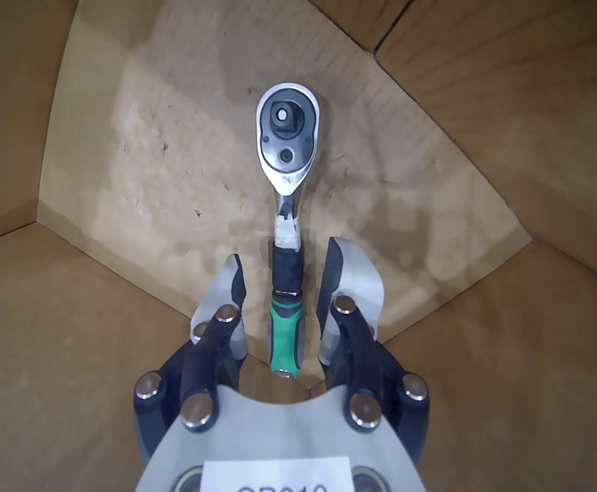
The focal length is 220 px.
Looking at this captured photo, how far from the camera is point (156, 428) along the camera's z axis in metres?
0.062
